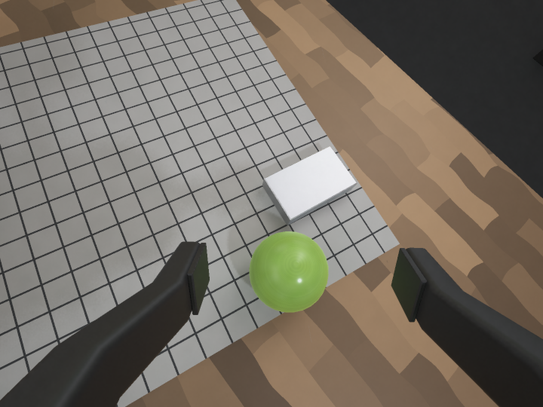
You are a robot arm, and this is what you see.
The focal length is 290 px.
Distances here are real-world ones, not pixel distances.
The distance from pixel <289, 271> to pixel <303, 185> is 0.090 m.
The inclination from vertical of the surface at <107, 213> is 90 degrees.
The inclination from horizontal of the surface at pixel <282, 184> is 0 degrees.
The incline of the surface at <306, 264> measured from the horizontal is 14 degrees.
